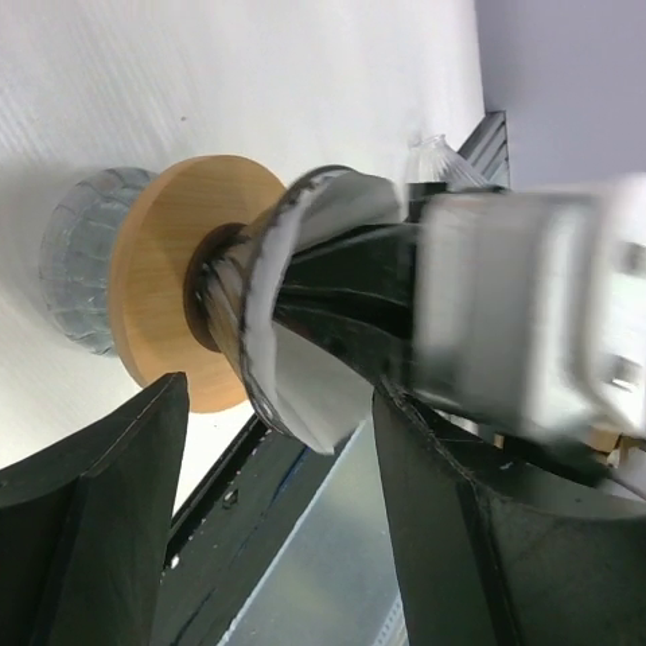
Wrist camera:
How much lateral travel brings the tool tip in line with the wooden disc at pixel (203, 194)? left: 3.2 cm
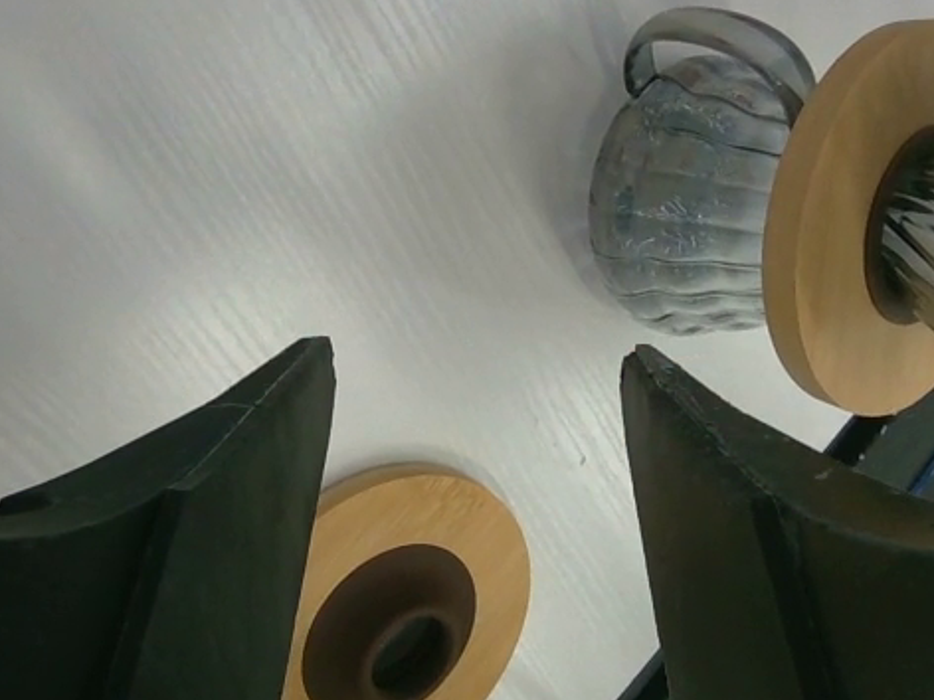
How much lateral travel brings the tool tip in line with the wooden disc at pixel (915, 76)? right: 12.3 cm
